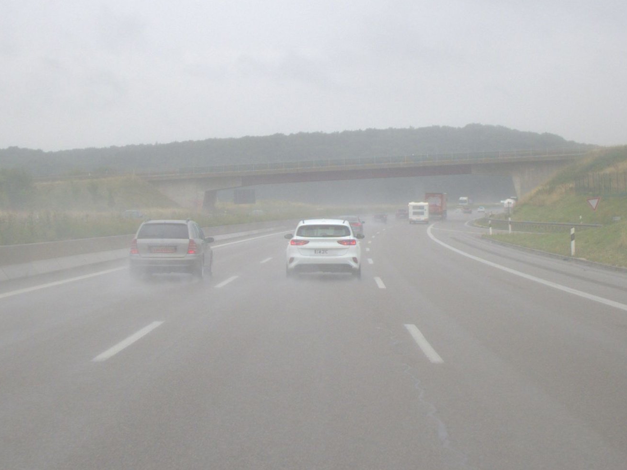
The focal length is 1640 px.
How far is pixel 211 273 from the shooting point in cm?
3613

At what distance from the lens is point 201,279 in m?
35.9

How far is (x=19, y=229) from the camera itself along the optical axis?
4026 cm

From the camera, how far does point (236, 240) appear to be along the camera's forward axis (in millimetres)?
35964

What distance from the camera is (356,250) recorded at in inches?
1473

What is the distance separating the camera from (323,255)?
37.4 m

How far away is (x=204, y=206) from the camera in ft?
118

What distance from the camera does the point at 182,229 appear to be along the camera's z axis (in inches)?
1414
